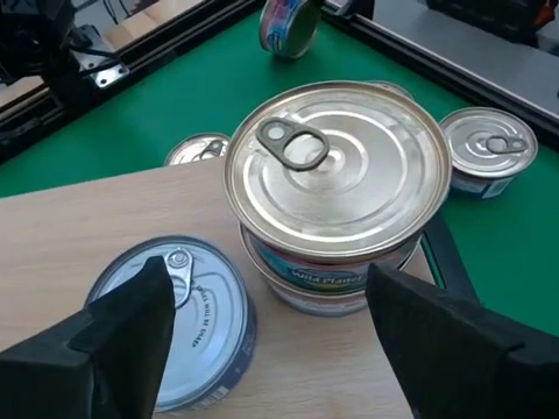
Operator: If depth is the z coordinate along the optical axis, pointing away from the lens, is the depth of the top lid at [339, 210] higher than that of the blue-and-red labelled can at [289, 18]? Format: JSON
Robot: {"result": "no"}
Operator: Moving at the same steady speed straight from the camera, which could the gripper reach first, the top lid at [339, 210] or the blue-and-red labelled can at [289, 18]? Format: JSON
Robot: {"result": "the top lid"}
